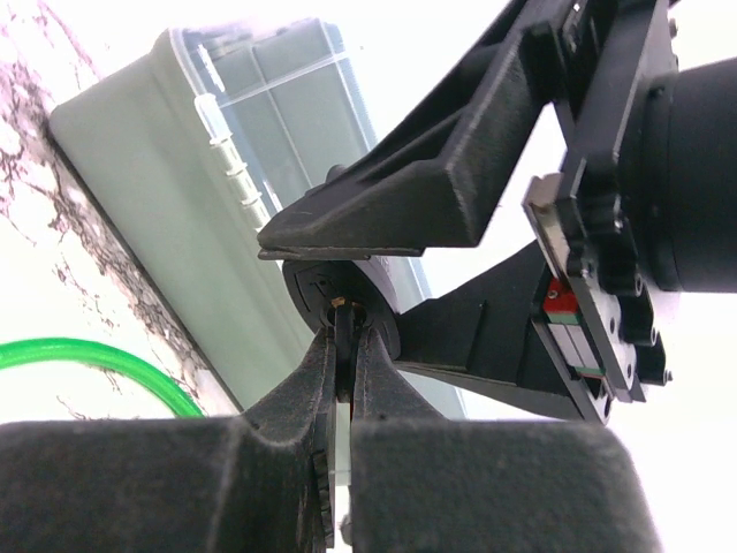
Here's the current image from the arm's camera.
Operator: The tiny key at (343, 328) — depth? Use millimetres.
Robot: Estimated at 133 mm.
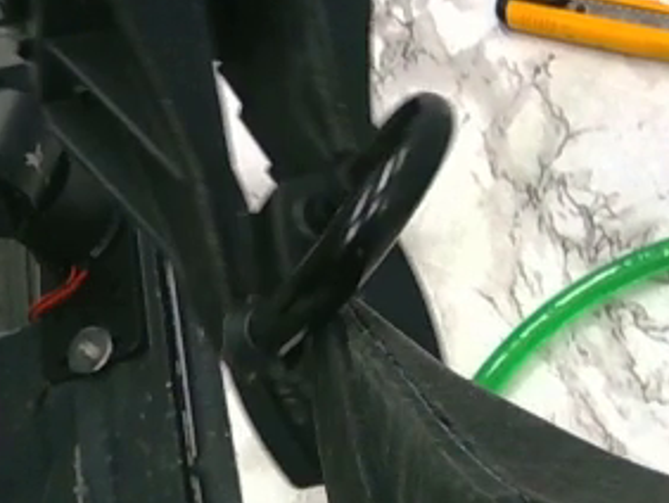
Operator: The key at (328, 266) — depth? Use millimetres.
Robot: Estimated at 160 mm.
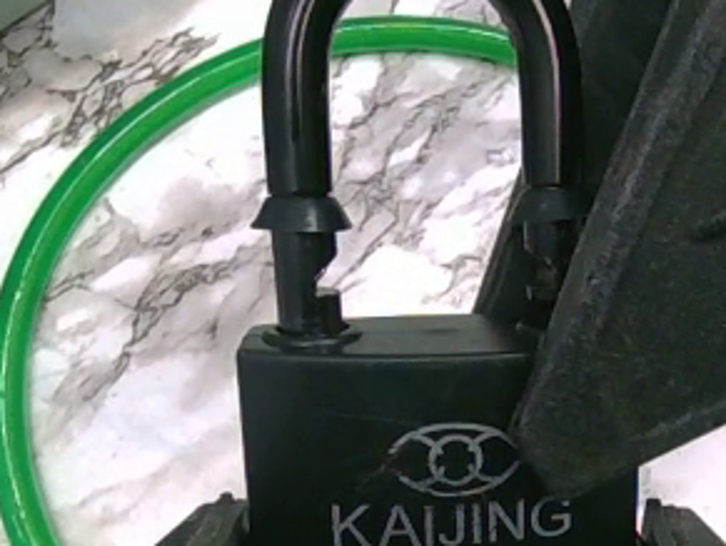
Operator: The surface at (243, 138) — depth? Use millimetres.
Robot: Estimated at 381 mm.
